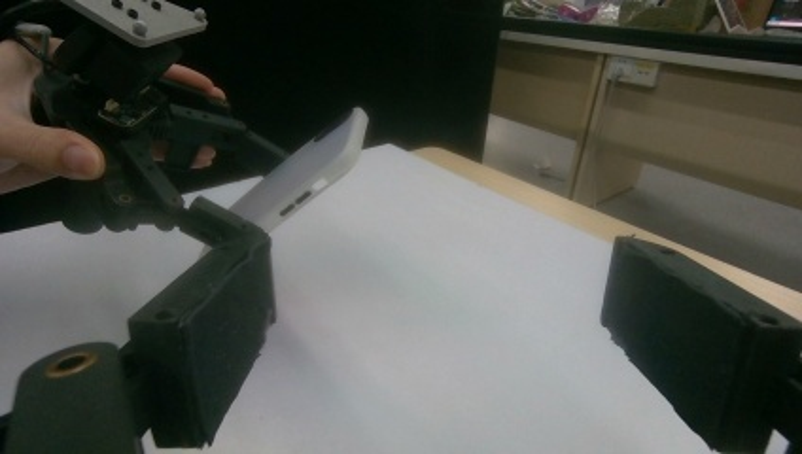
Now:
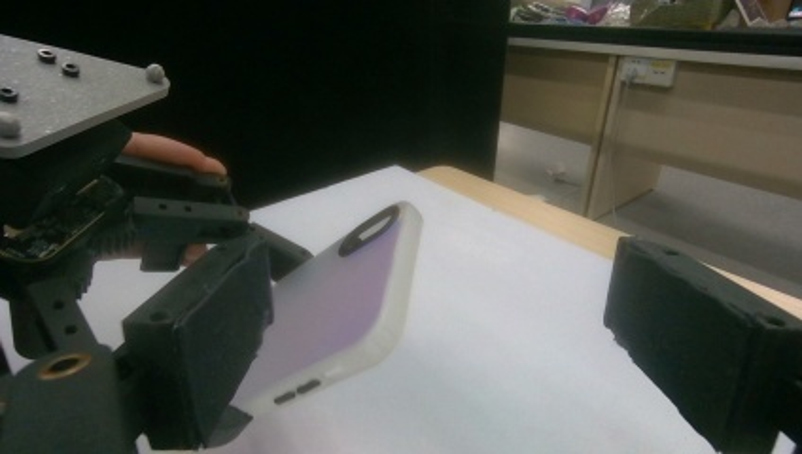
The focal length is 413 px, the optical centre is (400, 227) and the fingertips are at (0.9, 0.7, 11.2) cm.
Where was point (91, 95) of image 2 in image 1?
[169, 21]
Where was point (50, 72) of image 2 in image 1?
[146, 5]
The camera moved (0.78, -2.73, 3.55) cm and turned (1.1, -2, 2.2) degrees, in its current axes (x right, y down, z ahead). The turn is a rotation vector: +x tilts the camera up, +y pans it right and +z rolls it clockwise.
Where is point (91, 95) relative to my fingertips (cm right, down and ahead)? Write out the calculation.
Match in image 1: (169, 21)
Lens distortion: small
With the camera's turn undone = (169, 21) rotated by (-1.1, 2, -2.2) degrees = (182, 43)
Shift in x = 182 - 91 = 91 px
Pixels from centre = 182 - 400 = -218 px
Depth = (focal length * move right - pixels from centre * move ahead) / shift = (413 * 0.78 - (-218) * 3.55) / 91 = (322.14 - (-773.9)) / 91 = 1096.04 / 91 = 12.0 cm
Right of the camera = (x - centre x) * depth / focal length = (91 - 400) * 12.0 / 413 = -9.0 cm
Down from the camera = (y - centre y) * depth / focal length = (95 - 227) * 12.0 / 413 = -3.8 cm
Offset = (right, down, depth) - fingertips = (-9.0, -3.8, 12.0) - (0.9, 0.7, 11.2) = (-9.9, -4.5, 0.8) cm
Between the fingers? no
